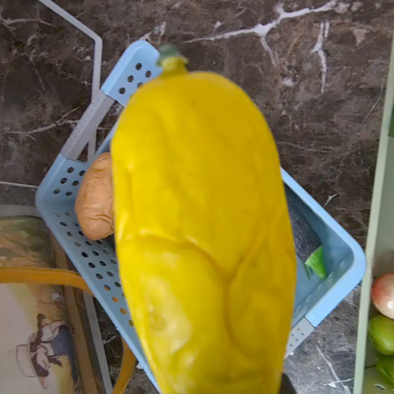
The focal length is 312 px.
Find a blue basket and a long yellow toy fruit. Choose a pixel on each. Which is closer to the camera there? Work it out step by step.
Blue basket: at (93, 256), depth ≈ 34.7 cm
Long yellow toy fruit: at (203, 251), depth ≈ 5.9 cm
Depths: 5.9 < 34.7
Closer: long yellow toy fruit
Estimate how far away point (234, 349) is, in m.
0.062
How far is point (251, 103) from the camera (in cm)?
7.0
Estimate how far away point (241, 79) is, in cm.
35.9
